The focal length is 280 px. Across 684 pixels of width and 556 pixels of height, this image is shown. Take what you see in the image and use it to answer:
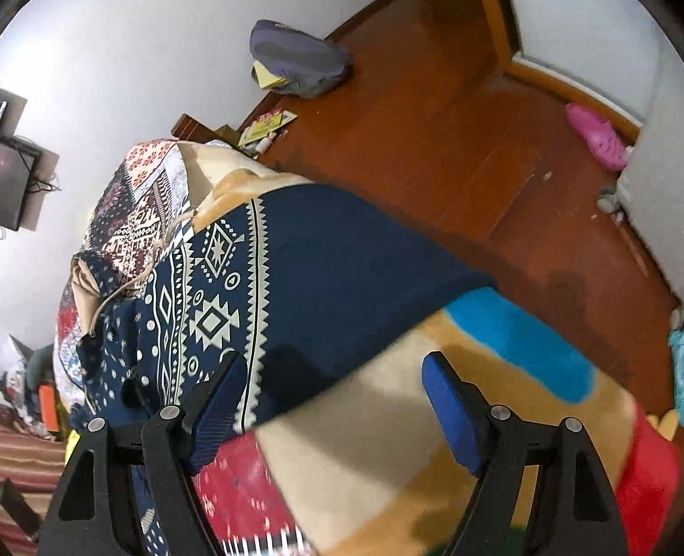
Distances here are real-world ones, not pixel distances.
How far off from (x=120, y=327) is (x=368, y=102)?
1.000 meters

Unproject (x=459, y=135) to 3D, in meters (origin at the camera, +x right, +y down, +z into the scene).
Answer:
(0.334, -0.402, 0.661)

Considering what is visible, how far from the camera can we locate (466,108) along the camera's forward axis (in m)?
0.665

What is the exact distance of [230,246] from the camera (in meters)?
0.172

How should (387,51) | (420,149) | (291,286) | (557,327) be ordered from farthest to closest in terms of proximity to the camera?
(387,51) → (420,149) → (557,327) → (291,286)

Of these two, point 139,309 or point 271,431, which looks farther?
point 139,309

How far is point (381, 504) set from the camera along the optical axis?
83 mm

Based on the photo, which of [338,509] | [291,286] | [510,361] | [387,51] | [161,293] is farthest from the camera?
[387,51]

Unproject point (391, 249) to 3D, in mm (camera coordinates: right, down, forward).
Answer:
(27, -15, 147)

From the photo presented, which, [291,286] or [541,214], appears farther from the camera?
[541,214]

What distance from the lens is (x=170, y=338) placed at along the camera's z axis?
16.0 cm

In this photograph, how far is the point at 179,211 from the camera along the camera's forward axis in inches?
10.02

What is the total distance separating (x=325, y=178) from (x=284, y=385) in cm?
83.4

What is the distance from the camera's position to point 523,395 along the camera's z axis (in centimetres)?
9.4

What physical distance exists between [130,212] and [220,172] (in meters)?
0.241

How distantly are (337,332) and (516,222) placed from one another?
602 millimetres

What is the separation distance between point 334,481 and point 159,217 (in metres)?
0.403

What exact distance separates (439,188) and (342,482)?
0.699 meters

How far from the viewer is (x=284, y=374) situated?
0.120 meters

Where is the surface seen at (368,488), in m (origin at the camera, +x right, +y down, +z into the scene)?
(0.012, 0.084, 0.088)

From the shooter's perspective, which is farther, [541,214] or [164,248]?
[541,214]

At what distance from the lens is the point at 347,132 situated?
870 mm

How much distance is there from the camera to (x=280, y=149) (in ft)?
3.389
